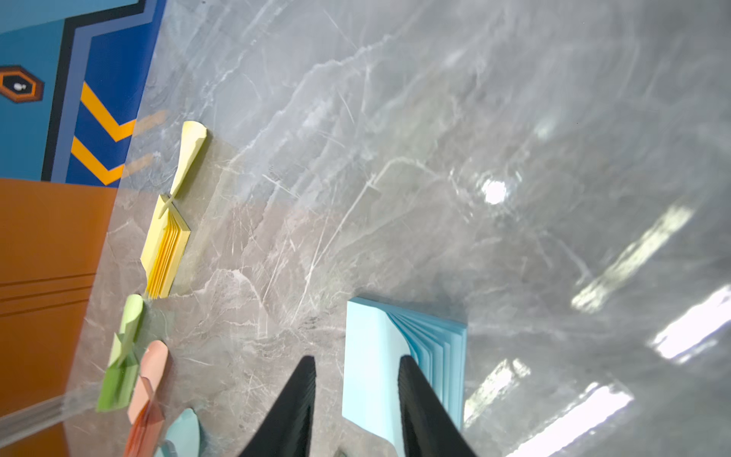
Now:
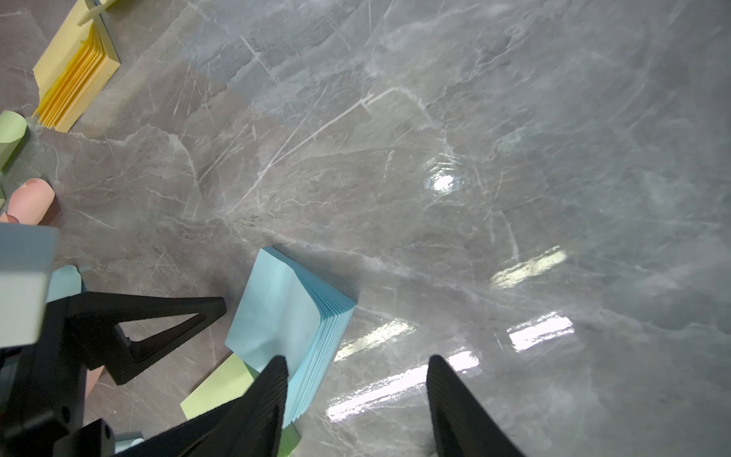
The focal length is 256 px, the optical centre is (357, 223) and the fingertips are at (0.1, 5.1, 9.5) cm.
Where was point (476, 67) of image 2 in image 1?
[456, 111]
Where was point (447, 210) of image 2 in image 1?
[486, 251]
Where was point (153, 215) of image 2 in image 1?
[236, 344]
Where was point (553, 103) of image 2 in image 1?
[547, 107]
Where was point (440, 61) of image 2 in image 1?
[422, 121]
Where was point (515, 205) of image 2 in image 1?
[557, 219]
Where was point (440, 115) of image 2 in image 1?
[441, 166]
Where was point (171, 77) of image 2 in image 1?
[224, 226]
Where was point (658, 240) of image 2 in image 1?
out of view
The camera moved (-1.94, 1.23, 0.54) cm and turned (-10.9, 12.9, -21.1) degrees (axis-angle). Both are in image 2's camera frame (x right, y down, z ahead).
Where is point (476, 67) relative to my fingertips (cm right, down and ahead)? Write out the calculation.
Same point in image 1: (456, 111)
Lens distortion: small, but non-square pixels can throw off triangulation
Depth by eye ≈ 14.7 cm
Right of the camera ≈ 6.8 cm
Down from the camera ≈ -8.3 cm
From the fingertips = (right, down, depth) - fingertips = (6.8, -8.3, 14.7) - (0.1, 5.1, 9.5) = (6.7, -13.4, 5.2) cm
Between the fingers? no
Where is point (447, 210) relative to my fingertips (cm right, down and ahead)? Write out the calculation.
Same point in image 1: (486, 251)
Lens distortion: small
Corrected for the turn = (486, 251) rotated by (10.9, -12.9, 21.1) degrees = (412, 233)
Disparity in x = 412 - 447 = -35 px
Pixels from centre = 412 - 357 = 55 px
Depth = (focal length × move right - pixels from centre × move ahead) / disparity = (256 × (-1.94) - 55 × 0.54) / (-35) = (-496.64 - 29.7) / (-35) = -526.34 / (-35) = 15.0 cm
Right of the camera = (x - centre x) × depth / focal length = (447 - 357) × 15.0 / 256 = 5.3 cm
Down from the camera = (y - centre y) × depth / focal length = (210 - 223) × 15.0 / 256 = -0.8 cm
From the fingertips = (right, down, depth) - fingertips = (5.3, -0.8, 15.0) - (0.1, 5.1, 9.5) = (5.2, -5.9, 5.5) cm
Between the fingers? no
